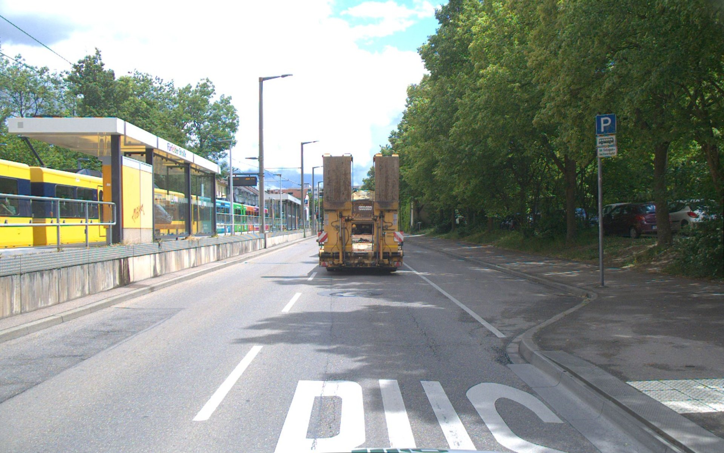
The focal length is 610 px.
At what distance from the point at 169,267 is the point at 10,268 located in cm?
778

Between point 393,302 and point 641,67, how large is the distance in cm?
638

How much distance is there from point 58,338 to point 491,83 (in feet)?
42.5

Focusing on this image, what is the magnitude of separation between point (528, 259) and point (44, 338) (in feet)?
60.5

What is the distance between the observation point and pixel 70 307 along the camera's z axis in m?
10.3

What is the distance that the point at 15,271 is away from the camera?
9096 millimetres

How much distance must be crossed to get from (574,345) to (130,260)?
10.3 m

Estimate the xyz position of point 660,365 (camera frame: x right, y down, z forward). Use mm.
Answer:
(2909, 1350, 6066)

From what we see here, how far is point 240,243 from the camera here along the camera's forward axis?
2715cm

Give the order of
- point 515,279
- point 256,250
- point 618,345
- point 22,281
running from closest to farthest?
1. point 618,345
2. point 22,281
3. point 515,279
4. point 256,250

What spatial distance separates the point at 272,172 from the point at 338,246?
46.9 meters

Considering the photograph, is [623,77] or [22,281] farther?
[623,77]

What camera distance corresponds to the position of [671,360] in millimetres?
6215

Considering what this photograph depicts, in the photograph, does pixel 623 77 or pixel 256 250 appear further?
pixel 256 250

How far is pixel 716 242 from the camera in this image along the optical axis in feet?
45.9

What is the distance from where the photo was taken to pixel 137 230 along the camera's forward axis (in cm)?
1446

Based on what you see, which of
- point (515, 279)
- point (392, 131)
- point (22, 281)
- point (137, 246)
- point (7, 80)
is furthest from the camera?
point (392, 131)

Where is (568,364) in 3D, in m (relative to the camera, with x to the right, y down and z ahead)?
(2.06, 1.38, 6.23)

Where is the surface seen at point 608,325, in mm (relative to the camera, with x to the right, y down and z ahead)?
(3372, 1369, 8519)

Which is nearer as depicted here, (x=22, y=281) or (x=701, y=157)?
(x=22, y=281)

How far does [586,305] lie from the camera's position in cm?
1069

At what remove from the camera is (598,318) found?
926 centimetres

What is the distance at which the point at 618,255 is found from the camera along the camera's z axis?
20498mm
